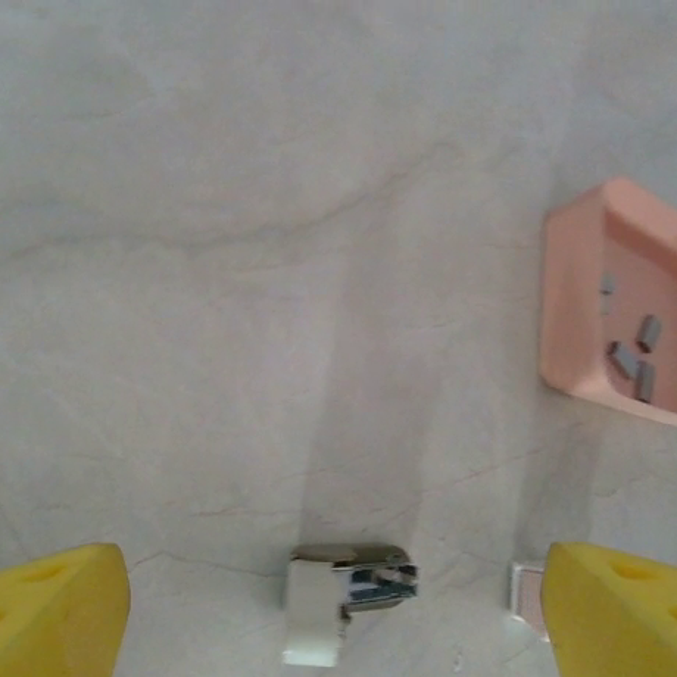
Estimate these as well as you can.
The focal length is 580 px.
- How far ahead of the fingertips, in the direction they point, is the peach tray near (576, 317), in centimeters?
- The along-axis distance from the fingertips to the peach tray near (576, 317) works out to 22.9 cm.
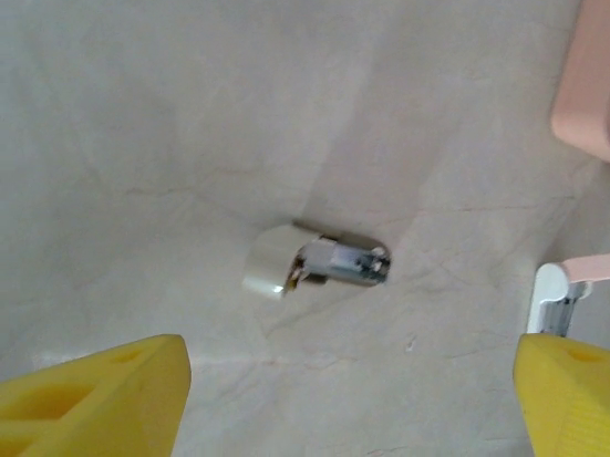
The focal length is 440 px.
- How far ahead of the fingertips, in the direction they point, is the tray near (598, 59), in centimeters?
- The along-axis distance from the fingertips to the tray near (598, 59) works out to 20.0 cm.
